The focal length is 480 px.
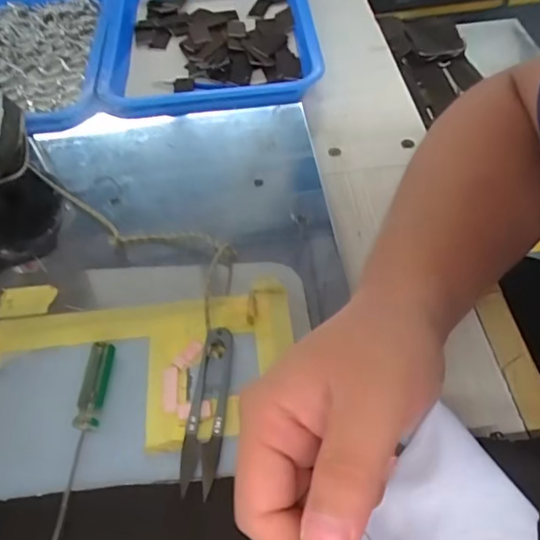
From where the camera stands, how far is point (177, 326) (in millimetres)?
326

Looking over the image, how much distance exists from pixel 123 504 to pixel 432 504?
16.3 cm

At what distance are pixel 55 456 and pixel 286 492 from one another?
165mm

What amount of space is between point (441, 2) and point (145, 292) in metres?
2.272

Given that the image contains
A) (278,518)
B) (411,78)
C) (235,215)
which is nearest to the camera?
(278,518)

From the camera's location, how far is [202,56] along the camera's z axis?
1.758ft

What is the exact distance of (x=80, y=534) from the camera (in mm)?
243

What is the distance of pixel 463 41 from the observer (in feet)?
3.020

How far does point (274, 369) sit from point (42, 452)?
170mm

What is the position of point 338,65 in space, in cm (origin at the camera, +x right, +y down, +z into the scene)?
(7.6, -22.5, 55.2)

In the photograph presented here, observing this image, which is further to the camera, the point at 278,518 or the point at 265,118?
the point at 265,118

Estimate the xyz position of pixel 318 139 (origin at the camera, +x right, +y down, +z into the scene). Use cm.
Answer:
(4.6, -12.0, 46.1)

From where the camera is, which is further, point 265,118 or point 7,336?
point 265,118

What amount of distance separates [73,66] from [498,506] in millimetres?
572

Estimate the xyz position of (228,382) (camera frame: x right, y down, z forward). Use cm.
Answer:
(-2.6, 7.1, 29.8)

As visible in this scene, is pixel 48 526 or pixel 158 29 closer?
pixel 48 526

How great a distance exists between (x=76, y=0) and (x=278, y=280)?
0.493m

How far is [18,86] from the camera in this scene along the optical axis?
1.748 ft

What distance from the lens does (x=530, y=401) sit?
0.305 m

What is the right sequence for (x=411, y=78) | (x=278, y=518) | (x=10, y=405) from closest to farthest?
1. (x=278, y=518)
2. (x=10, y=405)
3. (x=411, y=78)

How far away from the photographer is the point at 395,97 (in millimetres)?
496

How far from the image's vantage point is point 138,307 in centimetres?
33.8

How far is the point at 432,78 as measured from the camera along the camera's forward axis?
2.875 feet
